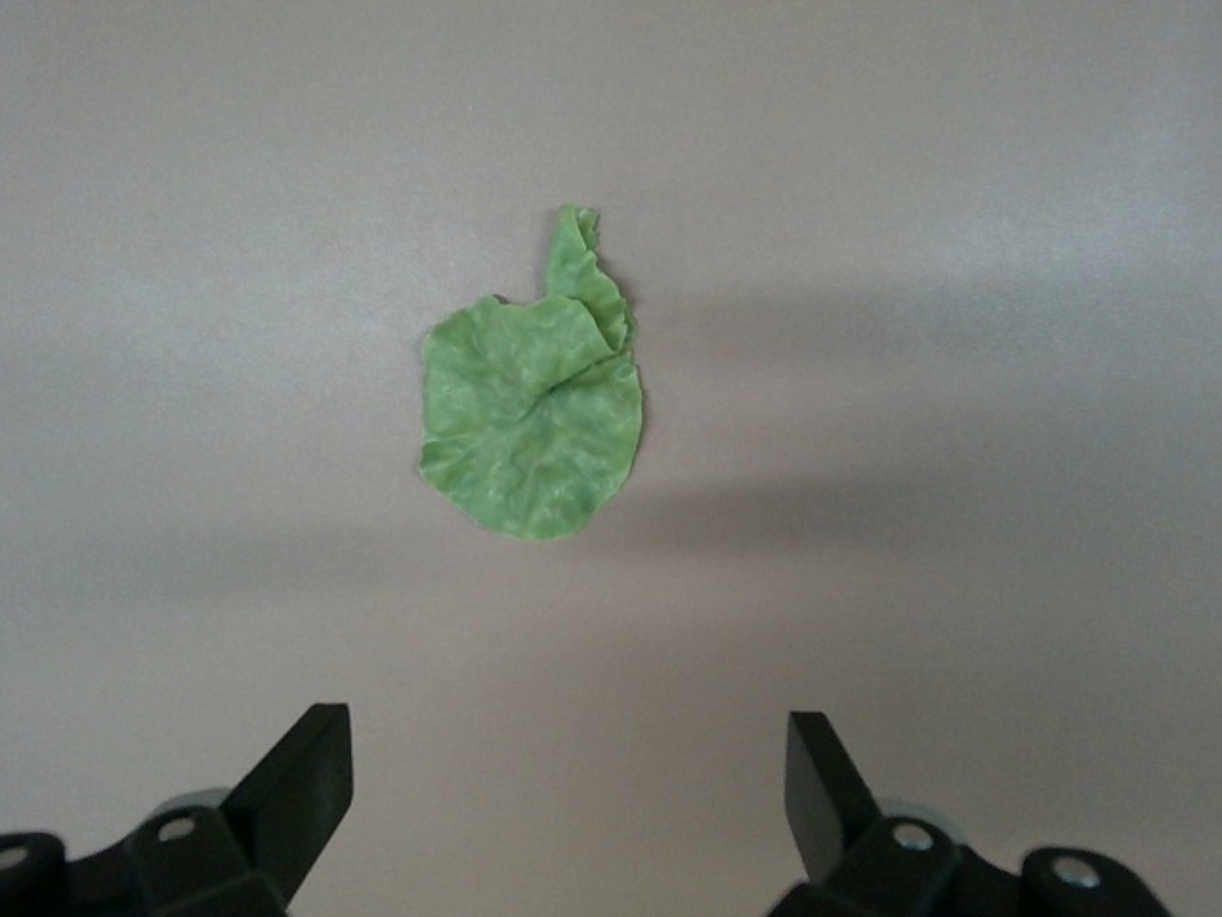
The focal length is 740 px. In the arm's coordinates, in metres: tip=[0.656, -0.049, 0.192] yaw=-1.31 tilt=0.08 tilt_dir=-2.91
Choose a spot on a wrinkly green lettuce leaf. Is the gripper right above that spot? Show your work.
Wrinkly green lettuce leaf: pixel (531, 386)
Spot straight below the gripper: (596, 528)
Gap right in the picture ≈ -0.027 m
Gap up in the picture ≈ 0.070 m
Picture right, in the arm's axes = (cos(yaw), sin(yaw)) = (cos(-1.31), sin(-1.31)) = (0.258, -0.966)
Picture up, in the arm's axes = (-sin(yaw), cos(yaw)) = (0.966, 0.258)
Move = gap right × picture right + gap up × picture up = -0.027 × (0.258, -0.966) + 0.070 × (0.966, 0.258) = (0.061, 0.044) m
Target = tip + move = (0.656, -0.049) + (0.061, 0.044) = (0.717, -0.005) m
Distance to move = √(0.061² + 0.044²) = 0.075 m
Lined up (within 0.02 m)? 0.075 ≥ 0.02, so no
